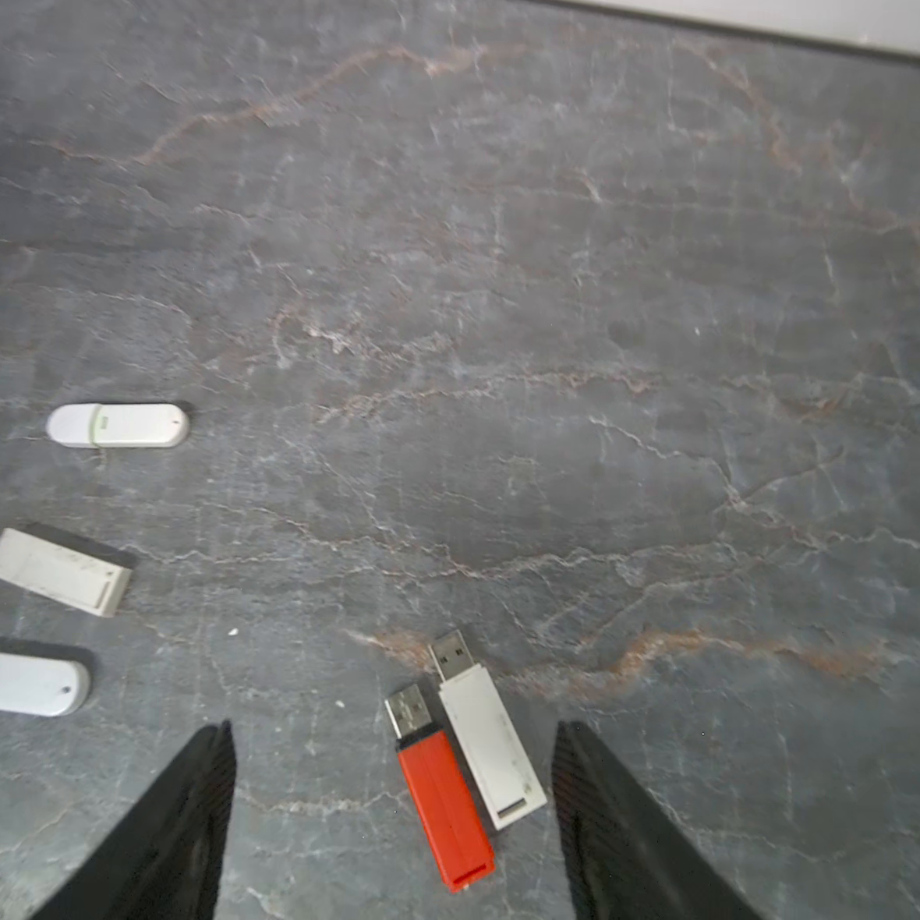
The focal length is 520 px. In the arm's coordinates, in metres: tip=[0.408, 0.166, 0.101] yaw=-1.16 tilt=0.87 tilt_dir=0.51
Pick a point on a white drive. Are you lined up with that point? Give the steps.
White drive: at (491, 751)
Spot straight below the gripper: (428, 722)
Offset right in the image ≈ 0.020 m
Offset up in the image ≈ -0.007 m
Image right, in the arm's axes = (cos(yaw), sin(yaw)) = (cos(-1.16), sin(-1.16)) = (0.399, -0.917)
Image up, in the arm's axes = (-sin(yaw), cos(yaw)) = (0.917, 0.399)
Move = offset right × image right + offset up × image up = 0.020 × (0.399, -0.917) + (-0.007) × (0.917, 0.399) = (0.002, -0.021) m
Goal = tip + move = (0.408, 0.166) + (0.002, -0.021) = (0.410, 0.145) m
Distance to move = √(0.002² + (-0.021)²) = 0.021 m
Lined up (within 0.02 m)? 0.021 ≥ 0.02, so no
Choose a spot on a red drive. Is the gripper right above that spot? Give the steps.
Red drive: at (444, 810)
Spot straight below the gripper: (428, 722)
Offset right in the image ≈ 0.004 m
Offset up in the image ≈ -0.023 m
Image right, in the arm's axes = (cos(yaw), sin(yaw)) = (cos(-1.16), sin(-1.16)) = (0.399, -0.917)
Image up, in the arm's axes = (-sin(yaw), cos(yaw)) = (0.917, 0.399)
Move = offset right × image right + offset up × image up = 0.004 × (0.399, -0.917) + (-0.023) × (0.917, 0.399) = (-0.019, -0.013) m
Goal = tip + move = (0.408, 0.166) + (-0.019, -0.013) = (0.389, 0.153) m
Distance to move = √((-0.019)² + (-0.013)²) = 0.023 m
Lined up (within 0.02 m)? 0.023 ≥ 0.02, so no
